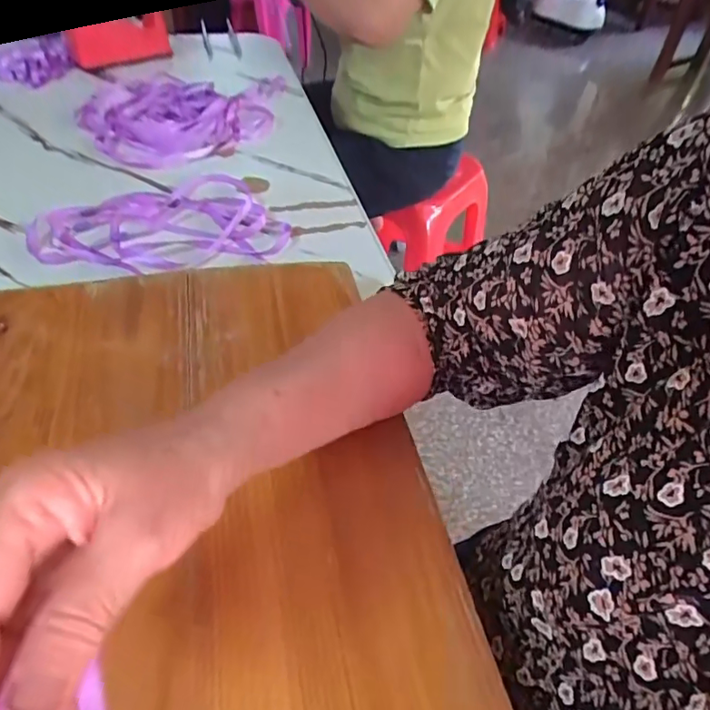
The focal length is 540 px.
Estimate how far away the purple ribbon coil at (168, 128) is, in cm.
75.6
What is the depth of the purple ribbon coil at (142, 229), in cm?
58.2
